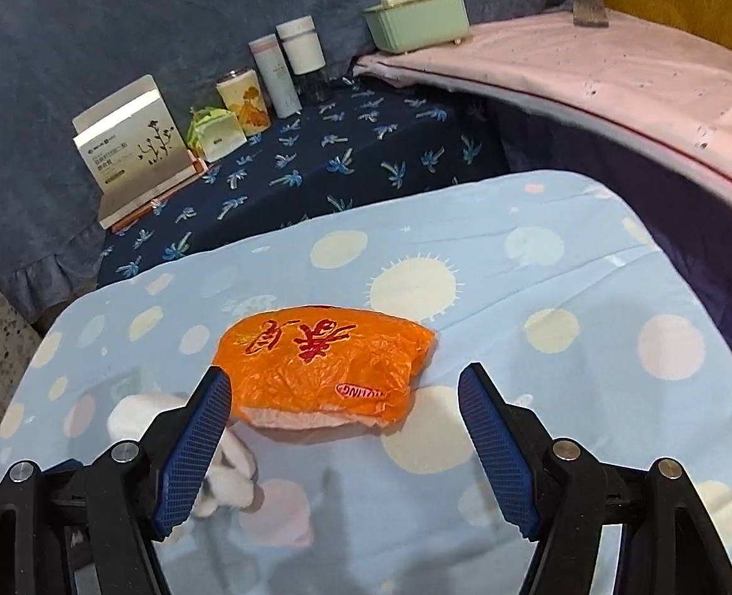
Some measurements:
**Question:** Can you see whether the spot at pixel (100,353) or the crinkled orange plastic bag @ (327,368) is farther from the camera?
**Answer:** the spot at pixel (100,353)

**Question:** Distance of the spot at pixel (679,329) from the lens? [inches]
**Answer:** 7.1 inches

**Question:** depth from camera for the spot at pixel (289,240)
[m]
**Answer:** 0.356 metres

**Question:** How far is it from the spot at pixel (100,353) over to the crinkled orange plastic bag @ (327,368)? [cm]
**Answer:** 27.4 centimetres

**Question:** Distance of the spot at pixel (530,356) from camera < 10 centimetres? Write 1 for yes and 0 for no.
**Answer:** 0

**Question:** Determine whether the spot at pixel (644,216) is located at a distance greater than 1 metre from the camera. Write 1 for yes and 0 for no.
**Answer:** 0

